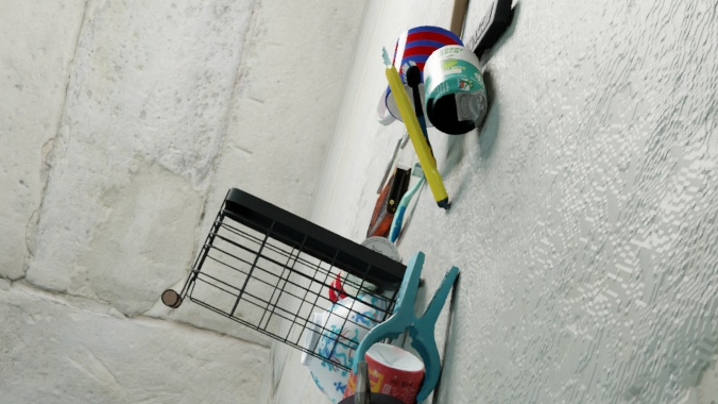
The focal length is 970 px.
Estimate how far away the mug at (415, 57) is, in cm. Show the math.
Endpoints: (435, 25), (384, 124)
True size ≈ 11.8 cm
Size in pixels = √((435 - 384)² + (124 - 25)²) = 111 px
Depth = focal length · true size / size in pixels = 970 · 11.8 / 111 = 103.1 cm
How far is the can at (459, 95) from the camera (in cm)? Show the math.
Endpoints: (455, 45), (455, 135)
True size ≈ 8.3 cm
Size in pixels = 135 - 45 = 90 px
Depth = focal length · true size / size in pixels = 970 · 8.3 / 90 = 89.5 cm
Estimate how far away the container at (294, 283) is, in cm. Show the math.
Endpoints: (206, 235), (386, 317)
True size ≈ 20.5 cm
Size in pixels = √((386 - 206)² + (317 - 235)²) = 198 px
Depth = focal length · true size / size in pixels = 970 · 20.5 / 198 = 100.4 cm
